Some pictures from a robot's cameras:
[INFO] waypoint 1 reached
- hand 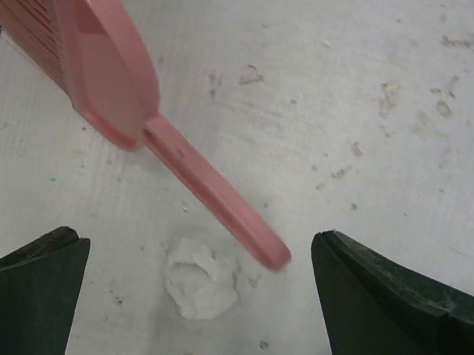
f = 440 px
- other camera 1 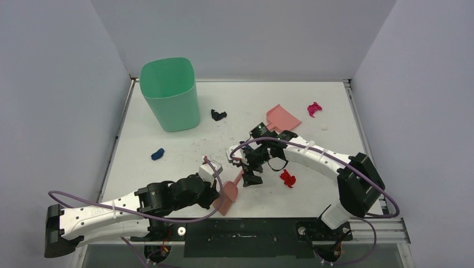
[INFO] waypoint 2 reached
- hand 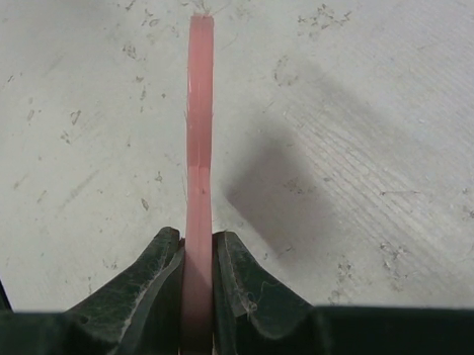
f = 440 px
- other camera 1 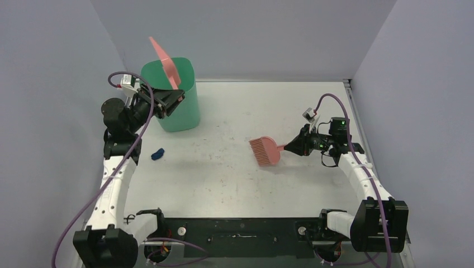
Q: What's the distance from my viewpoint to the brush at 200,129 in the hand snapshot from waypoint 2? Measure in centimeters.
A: 17 centimeters.
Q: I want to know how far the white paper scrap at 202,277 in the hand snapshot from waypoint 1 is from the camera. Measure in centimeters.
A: 24 centimeters.
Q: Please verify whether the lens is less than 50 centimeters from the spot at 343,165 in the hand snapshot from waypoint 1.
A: Yes.
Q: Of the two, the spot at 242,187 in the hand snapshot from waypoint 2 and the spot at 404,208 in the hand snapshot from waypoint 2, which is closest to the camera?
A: The spot at 404,208 in the hand snapshot from waypoint 2.
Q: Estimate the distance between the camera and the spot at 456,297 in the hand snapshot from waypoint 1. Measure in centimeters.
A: 9 centimeters.
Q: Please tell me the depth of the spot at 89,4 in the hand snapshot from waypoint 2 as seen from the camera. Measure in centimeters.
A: 43 centimeters.
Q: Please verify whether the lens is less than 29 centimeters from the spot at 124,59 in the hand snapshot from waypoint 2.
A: No.
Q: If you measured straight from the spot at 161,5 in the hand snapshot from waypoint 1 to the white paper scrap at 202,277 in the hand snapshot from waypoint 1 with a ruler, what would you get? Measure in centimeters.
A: 16 centimeters.
